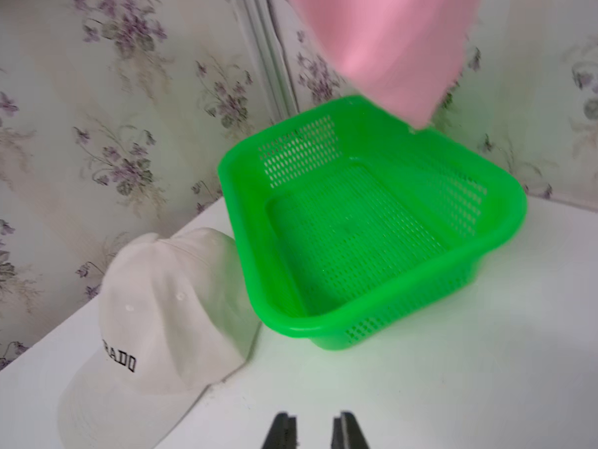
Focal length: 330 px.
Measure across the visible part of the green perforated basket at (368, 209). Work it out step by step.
True span ~ 26.2 cm
Edge pixels: (243, 270), (471, 151)
Span in the image = sqrt((471 - 243)**2 + (270 - 151)**2) = 257 px
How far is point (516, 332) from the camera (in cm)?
31.0
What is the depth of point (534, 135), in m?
0.415
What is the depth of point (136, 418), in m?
0.357
